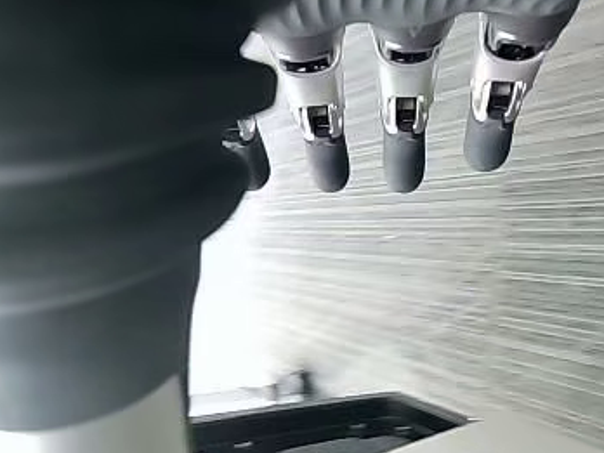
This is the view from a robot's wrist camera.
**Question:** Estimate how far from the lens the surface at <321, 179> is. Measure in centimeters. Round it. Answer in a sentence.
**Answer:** Measured from the camera, the surface at <321, 179> is 24 centimeters away.

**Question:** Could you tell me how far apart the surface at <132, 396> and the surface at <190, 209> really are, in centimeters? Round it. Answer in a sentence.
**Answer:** The surface at <132, 396> and the surface at <190, 209> are 3 centimeters apart.

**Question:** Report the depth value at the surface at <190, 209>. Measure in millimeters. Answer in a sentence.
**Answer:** The range from the camera to the surface at <190, 209> is 67 millimeters.

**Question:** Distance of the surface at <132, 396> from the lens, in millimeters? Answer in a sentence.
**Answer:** Relative to the camera, the surface at <132, 396> sits at a depth of 81 millimeters.

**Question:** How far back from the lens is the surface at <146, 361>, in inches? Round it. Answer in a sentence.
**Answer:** In this image, the depth of the surface at <146, 361> is roughly 3 inches.

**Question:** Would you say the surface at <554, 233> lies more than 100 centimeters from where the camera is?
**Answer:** no

